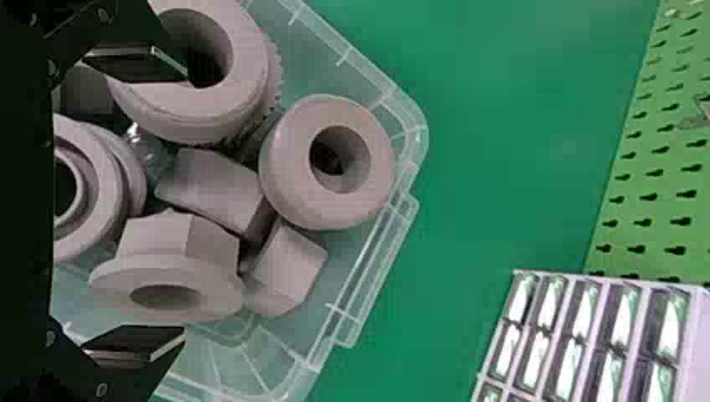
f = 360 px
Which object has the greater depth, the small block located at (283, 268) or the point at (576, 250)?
the point at (576, 250)
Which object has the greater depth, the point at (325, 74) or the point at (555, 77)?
the point at (555, 77)
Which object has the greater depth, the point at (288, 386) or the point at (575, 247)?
the point at (575, 247)
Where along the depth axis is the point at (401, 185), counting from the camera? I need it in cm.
30.7 cm
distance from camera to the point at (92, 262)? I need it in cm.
30.0 cm
